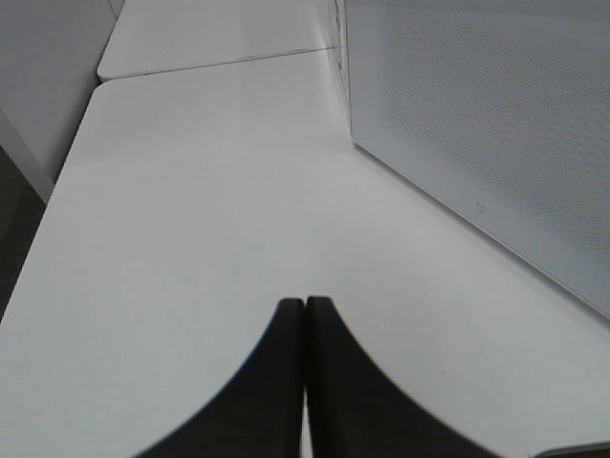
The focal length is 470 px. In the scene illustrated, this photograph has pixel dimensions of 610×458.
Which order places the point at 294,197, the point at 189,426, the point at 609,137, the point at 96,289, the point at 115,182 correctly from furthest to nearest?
the point at 115,182
the point at 294,197
the point at 96,289
the point at 609,137
the point at 189,426

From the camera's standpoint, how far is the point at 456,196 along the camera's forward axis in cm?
44.8

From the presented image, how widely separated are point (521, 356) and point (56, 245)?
457mm

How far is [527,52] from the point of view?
30.4 centimetres

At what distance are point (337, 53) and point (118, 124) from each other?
0.327m

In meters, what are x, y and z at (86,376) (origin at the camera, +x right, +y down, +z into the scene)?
(-0.181, 0.122, 0.399)

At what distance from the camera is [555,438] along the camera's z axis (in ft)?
1.074

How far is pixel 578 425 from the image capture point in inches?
13.03

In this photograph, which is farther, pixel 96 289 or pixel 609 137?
pixel 96 289

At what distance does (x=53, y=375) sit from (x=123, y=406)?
0.076m

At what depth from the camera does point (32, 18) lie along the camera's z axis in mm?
596

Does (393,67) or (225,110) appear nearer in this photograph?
(393,67)

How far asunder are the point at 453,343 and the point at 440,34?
9.44 inches

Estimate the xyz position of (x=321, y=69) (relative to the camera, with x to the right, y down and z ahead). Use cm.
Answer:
(2.4, -23.3, 68.1)

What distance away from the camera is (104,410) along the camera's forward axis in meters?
0.377

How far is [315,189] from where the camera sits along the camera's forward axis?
20.21 inches

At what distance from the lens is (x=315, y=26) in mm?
782

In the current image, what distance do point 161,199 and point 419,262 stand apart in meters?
0.293

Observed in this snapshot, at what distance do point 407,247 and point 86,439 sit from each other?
0.307 metres

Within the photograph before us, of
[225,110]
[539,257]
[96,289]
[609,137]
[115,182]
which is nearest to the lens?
[609,137]

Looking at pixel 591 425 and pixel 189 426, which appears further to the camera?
pixel 591 425

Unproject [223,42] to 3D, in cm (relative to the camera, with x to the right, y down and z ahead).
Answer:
(-13.7, -31.3, 78.1)

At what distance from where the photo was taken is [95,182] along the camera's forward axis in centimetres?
57.1
